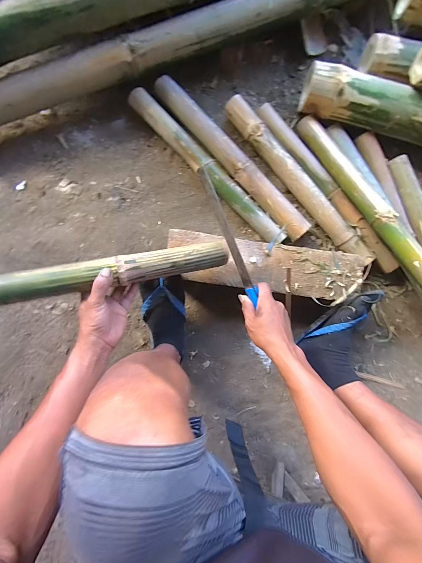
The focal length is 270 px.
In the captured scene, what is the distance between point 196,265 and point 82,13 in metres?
0.556

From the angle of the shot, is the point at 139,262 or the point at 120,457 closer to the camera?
the point at 120,457

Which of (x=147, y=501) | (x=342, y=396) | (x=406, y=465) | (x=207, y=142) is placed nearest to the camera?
(x=147, y=501)

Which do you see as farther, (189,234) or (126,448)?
(189,234)

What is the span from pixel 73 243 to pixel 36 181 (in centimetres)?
19.3

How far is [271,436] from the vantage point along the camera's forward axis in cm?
66.0

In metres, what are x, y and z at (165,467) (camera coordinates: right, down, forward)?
(-0.030, 0.123, 0.175)

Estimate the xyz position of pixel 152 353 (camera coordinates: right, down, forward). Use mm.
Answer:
(-77, 94, 347)

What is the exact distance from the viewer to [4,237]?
2.093 feet

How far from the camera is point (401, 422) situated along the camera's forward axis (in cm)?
45.3

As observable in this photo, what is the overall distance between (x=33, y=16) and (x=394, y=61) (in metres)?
0.781

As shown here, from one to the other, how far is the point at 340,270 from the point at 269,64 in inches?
22.87

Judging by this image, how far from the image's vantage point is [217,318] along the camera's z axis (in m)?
0.671

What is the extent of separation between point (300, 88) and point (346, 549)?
93.6 centimetres

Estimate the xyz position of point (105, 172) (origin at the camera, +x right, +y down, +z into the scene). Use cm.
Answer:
(-26.7, -27.6, 67.0)

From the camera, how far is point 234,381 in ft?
2.162

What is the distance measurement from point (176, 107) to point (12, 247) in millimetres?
520

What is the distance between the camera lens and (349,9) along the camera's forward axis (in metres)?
0.701

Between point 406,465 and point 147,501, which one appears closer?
point 147,501

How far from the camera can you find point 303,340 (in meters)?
0.637

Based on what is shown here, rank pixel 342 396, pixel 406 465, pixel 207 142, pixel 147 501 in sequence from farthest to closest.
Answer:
pixel 207 142, pixel 342 396, pixel 406 465, pixel 147 501

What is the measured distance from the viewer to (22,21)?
1.709 feet

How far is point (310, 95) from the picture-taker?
609 mm
